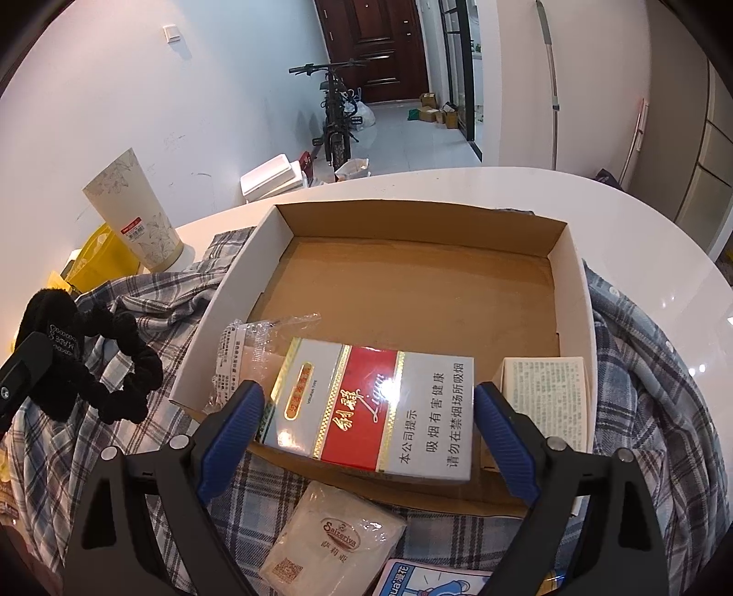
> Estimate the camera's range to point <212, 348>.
0.177 metres.
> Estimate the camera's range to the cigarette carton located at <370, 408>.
0.104 metres.
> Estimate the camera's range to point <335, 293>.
0.211 metres.
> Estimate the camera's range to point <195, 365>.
0.163 metres.
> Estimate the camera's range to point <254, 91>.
1.172 metres.
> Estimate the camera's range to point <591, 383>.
0.101 metres.
